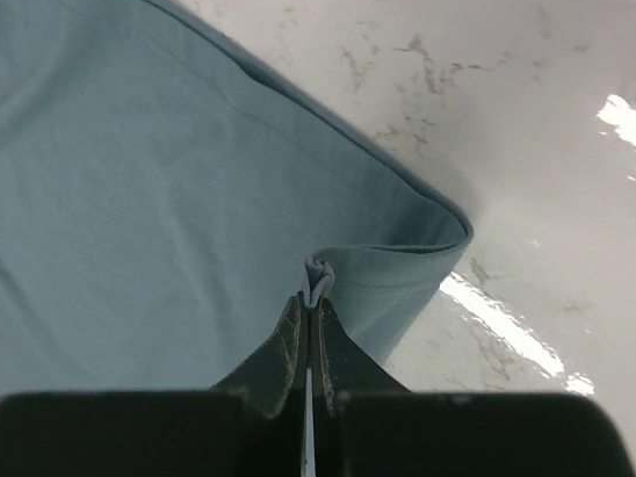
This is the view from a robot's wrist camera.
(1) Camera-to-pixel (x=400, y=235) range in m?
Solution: It's about 0.209 m away.
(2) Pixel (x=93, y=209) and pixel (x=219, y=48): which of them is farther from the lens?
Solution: Pixel (x=93, y=209) is more distant.
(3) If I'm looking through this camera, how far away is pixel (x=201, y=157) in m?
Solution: Approximately 0.246 m.
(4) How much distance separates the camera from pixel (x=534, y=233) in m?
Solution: The depth is 0.184 m.
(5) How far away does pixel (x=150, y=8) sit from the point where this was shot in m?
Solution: Pixel (x=150, y=8) sits about 0.229 m away.
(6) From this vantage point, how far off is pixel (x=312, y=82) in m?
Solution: I'd estimate 0.205 m.
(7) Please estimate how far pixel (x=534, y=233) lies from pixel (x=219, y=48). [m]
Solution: About 0.168 m apart.
